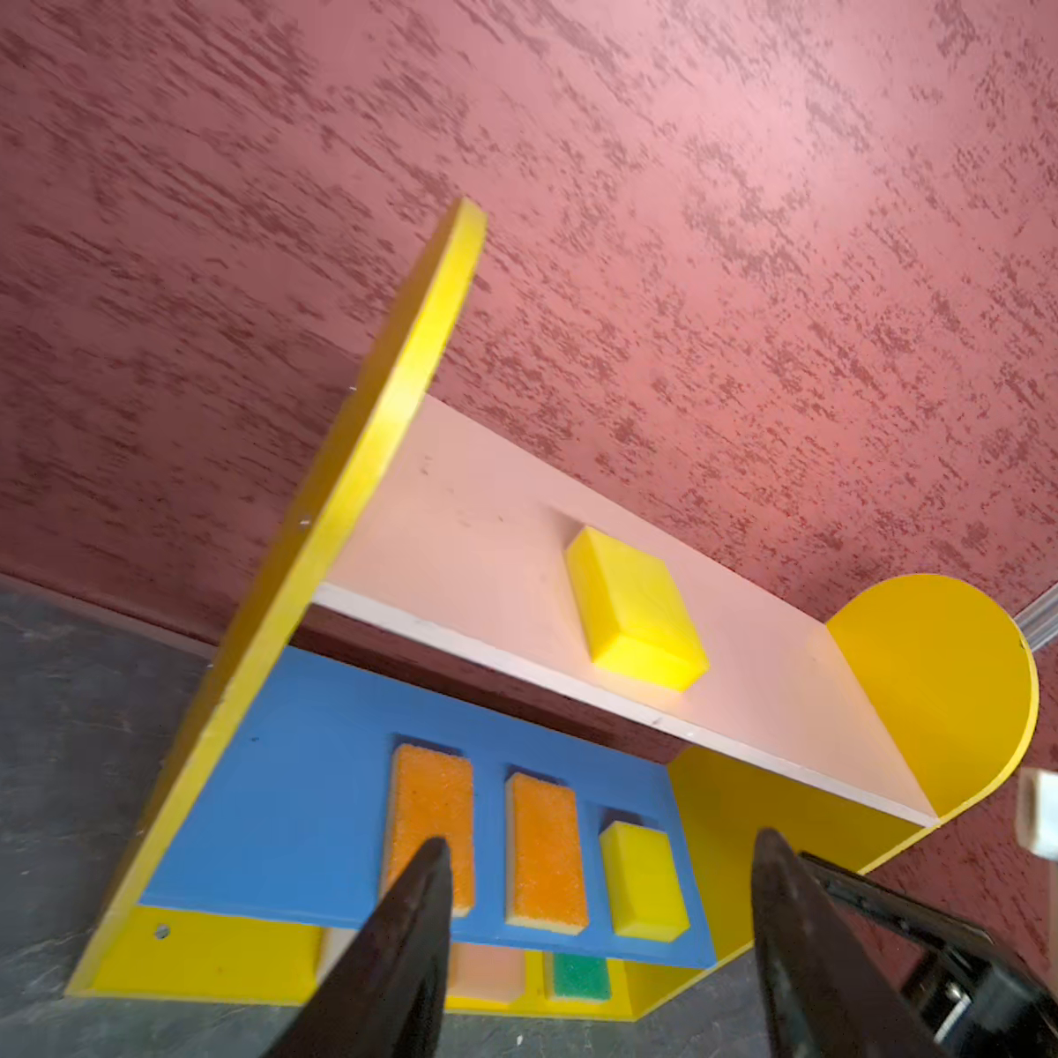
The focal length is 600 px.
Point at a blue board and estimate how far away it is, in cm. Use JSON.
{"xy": [276, 850], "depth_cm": 41.2}
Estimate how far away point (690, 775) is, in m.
0.70
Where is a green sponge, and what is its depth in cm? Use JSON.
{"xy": [576, 975], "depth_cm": 60.6}
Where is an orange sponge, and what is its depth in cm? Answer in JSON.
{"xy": [428, 777], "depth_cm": 50.0}
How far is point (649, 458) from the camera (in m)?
0.59
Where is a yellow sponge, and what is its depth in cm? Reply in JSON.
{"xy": [640, 633], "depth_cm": 32.2}
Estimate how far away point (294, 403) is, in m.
0.52
